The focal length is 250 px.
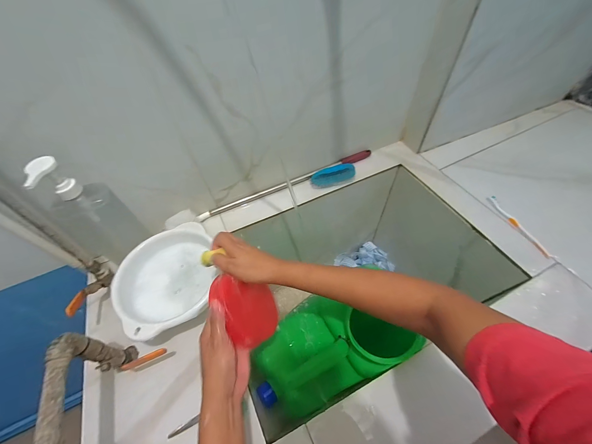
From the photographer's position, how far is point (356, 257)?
980 millimetres

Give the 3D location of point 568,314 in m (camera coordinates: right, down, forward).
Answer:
(0.538, 0.182, 0.491)

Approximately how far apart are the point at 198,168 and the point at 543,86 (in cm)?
102.7

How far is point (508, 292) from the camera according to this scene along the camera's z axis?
0.545 m

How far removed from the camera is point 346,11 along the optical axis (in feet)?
2.275

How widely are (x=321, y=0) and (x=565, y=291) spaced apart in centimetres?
72.4

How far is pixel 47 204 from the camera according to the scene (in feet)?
1.443

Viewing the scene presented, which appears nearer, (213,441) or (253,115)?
(213,441)

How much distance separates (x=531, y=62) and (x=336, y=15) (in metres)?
0.653

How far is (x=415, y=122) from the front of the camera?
689mm

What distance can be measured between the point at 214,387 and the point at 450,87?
0.754 m

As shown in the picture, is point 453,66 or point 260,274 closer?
point 260,274

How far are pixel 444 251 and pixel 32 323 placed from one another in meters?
1.289

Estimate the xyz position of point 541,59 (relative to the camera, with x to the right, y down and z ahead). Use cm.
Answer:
(68.7, -45.4, 69.8)

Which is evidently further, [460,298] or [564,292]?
[564,292]

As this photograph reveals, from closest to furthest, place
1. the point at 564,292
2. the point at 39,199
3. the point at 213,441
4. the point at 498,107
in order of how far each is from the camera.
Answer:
the point at 213,441, the point at 39,199, the point at 564,292, the point at 498,107

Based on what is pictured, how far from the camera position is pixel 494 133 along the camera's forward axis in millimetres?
807

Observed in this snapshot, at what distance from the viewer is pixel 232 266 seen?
0.364 meters

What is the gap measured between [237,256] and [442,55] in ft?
2.013

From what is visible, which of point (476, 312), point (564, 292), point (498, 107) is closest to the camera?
point (476, 312)

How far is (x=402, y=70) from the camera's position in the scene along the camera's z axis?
2.187 ft

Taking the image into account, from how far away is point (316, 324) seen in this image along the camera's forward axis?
0.492 meters

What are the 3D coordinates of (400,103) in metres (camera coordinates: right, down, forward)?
(0.290, -0.328, 0.691)
